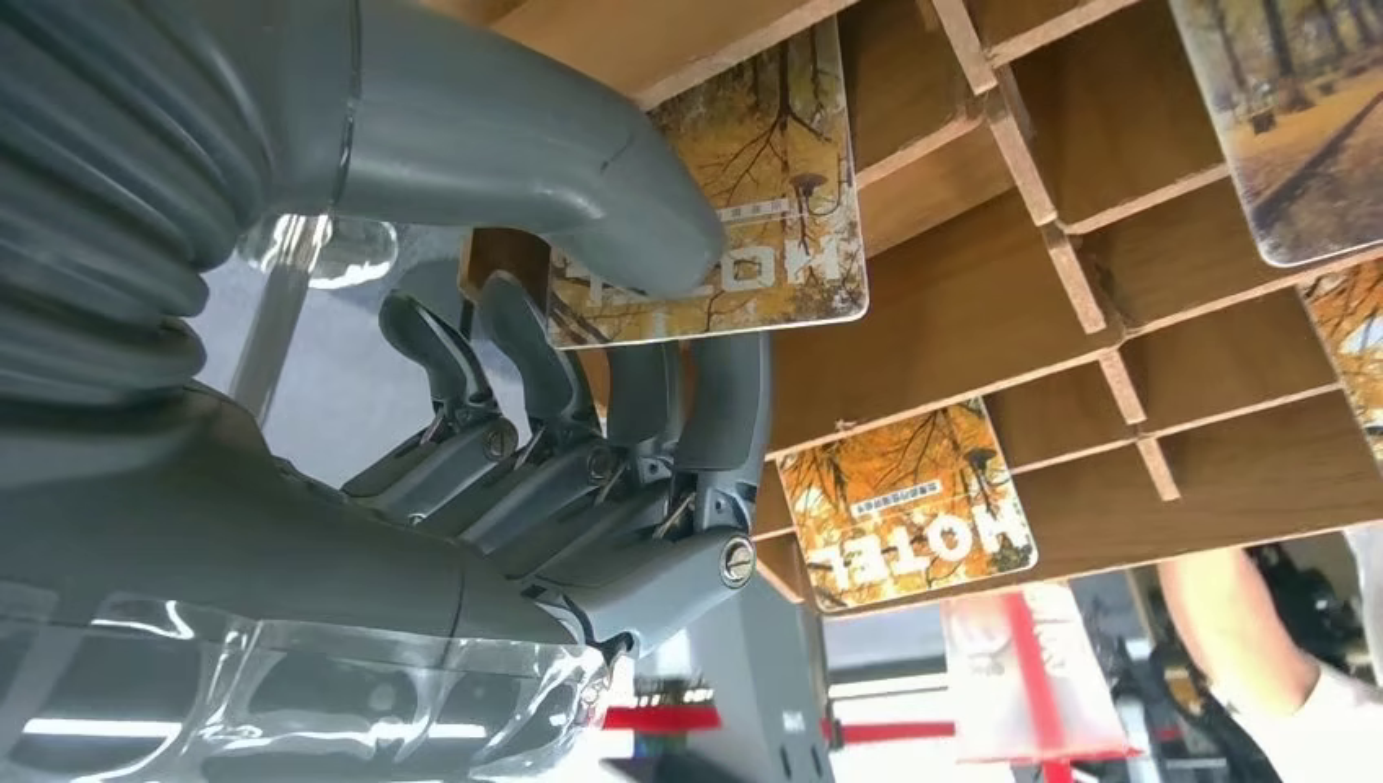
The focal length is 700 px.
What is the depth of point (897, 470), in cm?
17.1
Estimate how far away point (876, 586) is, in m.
0.172
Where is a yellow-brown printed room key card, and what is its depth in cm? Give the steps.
Pixel: (909, 521)
Edge pixels: (799, 541), (1009, 481)
Span in pixels = √((1009 − 799)² + (541 − 481)²) = 218 px
Actual span ≈ 5.3 cm
Depth = focal length × actual span / span in pixels = 700 × 5.3 / 218 = 17.0 cm
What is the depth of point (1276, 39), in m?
0.102
